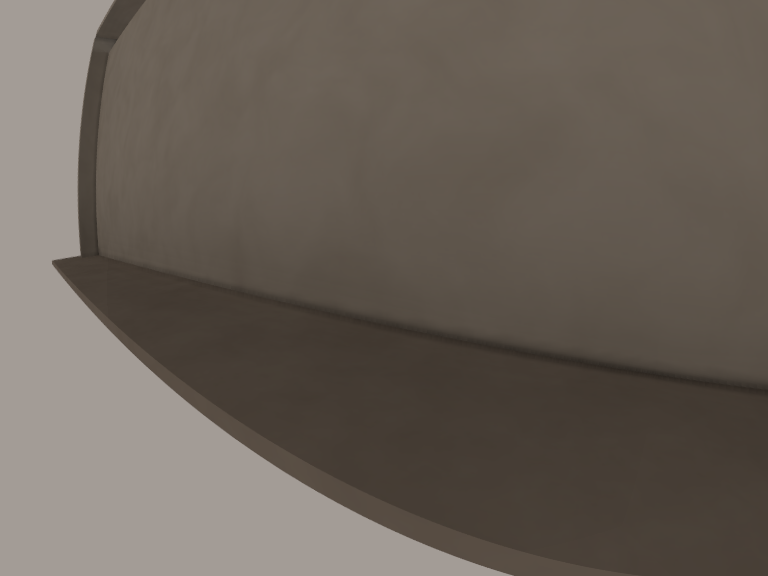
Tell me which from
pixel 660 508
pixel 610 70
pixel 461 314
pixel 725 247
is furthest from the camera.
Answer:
pixel 461 314

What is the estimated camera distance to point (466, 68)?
75.1cm

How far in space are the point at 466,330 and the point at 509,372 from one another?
0.665 ft

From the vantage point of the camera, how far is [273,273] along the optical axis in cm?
126.5

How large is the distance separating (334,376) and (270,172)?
836 mm

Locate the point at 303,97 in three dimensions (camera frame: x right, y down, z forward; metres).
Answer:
(-0.271, -0.642, 1.048)

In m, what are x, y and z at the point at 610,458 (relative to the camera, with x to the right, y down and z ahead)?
(0.331, 0.249, 0.398)

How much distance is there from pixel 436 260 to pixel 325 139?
0.523 metres

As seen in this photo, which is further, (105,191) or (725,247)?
(105,191)

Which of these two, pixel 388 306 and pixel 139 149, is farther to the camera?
pixel 139 149

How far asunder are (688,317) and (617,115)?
0.472 meters

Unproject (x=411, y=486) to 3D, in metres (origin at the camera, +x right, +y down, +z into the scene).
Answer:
(0.034, 0.248, 0.391)

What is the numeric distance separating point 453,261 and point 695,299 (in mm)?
605

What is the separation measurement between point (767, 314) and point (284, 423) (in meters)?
1.035

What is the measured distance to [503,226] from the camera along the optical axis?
2.587 ft

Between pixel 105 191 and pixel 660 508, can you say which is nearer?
pixel 660 508

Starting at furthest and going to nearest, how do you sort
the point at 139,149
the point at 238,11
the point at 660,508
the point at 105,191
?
the point at 105,191 → the point at 139,149 → the point at 238,11 → the point at 660,508

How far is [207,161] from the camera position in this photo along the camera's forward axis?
142.1 centimetres

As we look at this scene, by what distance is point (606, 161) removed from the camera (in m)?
0.627

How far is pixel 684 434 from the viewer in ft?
1.336

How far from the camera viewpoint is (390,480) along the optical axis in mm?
402

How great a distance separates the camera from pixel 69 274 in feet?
6.090

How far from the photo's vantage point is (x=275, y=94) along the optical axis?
1117 millimetres
